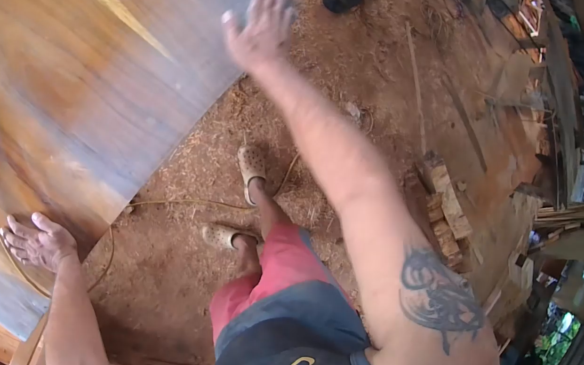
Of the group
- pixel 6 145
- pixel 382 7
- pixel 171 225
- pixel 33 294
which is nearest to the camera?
pixel 6 145

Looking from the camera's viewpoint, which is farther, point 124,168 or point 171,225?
point 171,225

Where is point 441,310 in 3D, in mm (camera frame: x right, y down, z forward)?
(124, 98, 192)

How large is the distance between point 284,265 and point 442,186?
3.330 feet

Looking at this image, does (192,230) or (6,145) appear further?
(192,230)

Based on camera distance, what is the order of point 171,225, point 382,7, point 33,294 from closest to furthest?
point 33,294 < point 171,225 < point 382,7

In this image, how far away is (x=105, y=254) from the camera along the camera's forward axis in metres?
1.153

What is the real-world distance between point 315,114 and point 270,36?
17.6cm

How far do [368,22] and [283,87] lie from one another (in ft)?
4.312

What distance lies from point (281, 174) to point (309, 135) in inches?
39.45

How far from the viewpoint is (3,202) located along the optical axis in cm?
35.0

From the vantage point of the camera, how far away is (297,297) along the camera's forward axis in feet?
1.919

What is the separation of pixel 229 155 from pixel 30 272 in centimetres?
95.0

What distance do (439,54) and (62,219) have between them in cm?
217.7

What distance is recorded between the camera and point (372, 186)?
325 millimetres

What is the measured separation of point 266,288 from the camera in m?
0.688

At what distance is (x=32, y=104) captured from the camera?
1.120 feet

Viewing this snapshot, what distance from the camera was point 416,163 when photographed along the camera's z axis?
68.88 inches

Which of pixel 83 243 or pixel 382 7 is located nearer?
pixel 83 243

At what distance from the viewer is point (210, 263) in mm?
1370

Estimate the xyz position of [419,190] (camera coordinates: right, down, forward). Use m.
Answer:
(0.773, 0.050, 1.620)

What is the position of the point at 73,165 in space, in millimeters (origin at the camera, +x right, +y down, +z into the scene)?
(-382, -29, 406)

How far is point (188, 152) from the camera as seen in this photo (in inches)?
47.18
